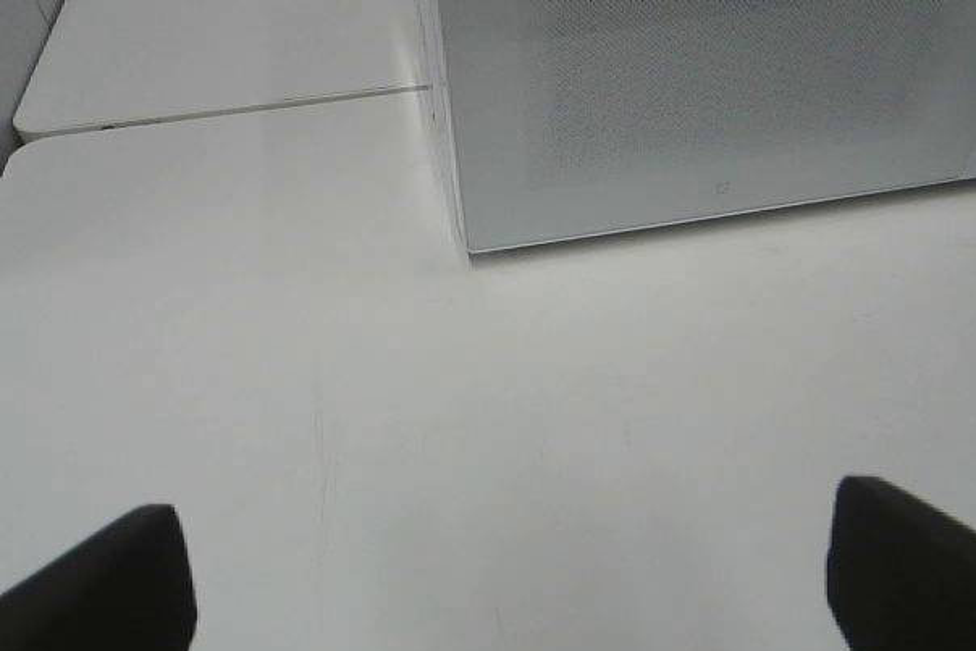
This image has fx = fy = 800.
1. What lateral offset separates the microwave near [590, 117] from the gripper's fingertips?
5 cm to the right
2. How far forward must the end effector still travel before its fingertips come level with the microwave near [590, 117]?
About 38 cm
